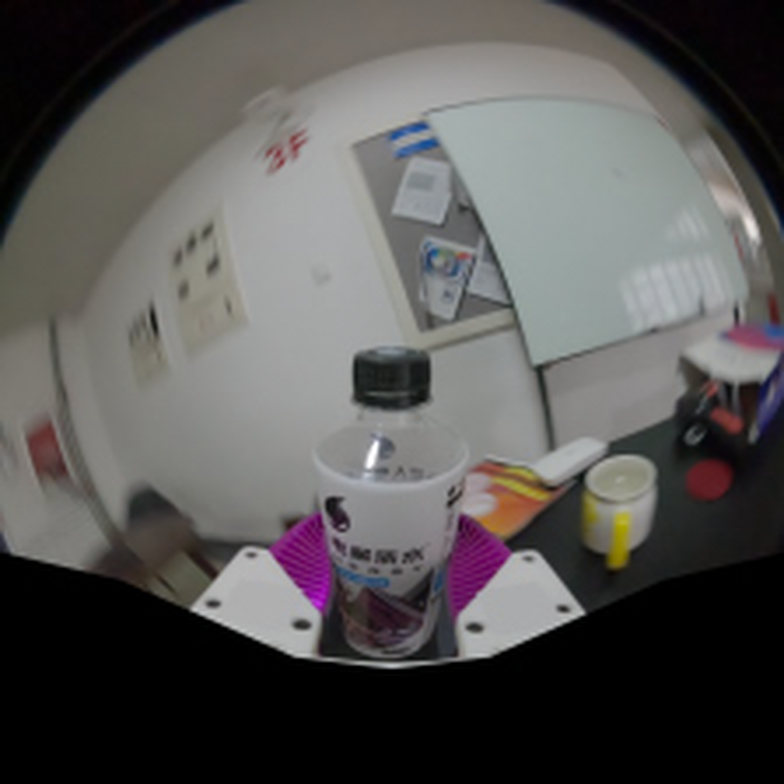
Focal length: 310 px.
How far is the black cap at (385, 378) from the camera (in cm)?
10.2
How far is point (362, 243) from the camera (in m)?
1.17
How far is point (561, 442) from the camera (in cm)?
115.3
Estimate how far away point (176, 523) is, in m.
0.84
